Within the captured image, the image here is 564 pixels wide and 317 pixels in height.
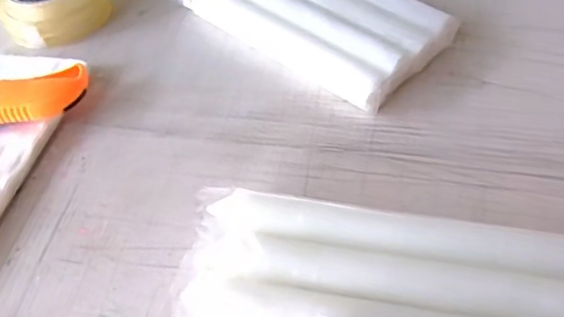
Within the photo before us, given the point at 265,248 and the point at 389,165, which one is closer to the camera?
the point at 265,248

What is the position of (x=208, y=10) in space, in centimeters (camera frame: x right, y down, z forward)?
(-6.2, -12.7, 50.7)

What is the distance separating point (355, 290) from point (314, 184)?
9.5 centimetres

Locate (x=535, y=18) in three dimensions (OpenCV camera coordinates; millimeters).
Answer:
(211, -117, 475)

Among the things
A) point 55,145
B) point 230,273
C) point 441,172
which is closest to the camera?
point 230,273

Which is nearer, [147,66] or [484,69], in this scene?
[484,69]

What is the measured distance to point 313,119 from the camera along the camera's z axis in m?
0.430

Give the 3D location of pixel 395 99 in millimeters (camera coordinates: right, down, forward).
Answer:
(85, -44, 430)

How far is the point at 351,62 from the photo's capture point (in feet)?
1.449

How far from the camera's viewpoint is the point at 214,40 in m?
0.496

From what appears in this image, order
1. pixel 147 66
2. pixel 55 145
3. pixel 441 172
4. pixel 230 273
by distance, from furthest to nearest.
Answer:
pixel 147 66 → pixel 55 145 → pixel 441 172 → pixel 230 273

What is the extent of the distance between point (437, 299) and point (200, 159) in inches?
7.64

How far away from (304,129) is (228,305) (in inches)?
6.07

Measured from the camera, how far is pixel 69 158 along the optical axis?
43.3cm

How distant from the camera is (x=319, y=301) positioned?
31.7 cm

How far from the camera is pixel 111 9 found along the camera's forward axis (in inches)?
20.98

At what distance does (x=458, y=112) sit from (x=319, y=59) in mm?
114

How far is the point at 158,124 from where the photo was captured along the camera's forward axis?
1.473 feet

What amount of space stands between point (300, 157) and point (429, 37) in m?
0.135

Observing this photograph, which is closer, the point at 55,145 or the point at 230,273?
the point at 230,273

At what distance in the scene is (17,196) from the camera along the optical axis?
16.29 inches

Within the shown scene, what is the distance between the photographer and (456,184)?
38.6cm

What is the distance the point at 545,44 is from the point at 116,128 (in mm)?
339
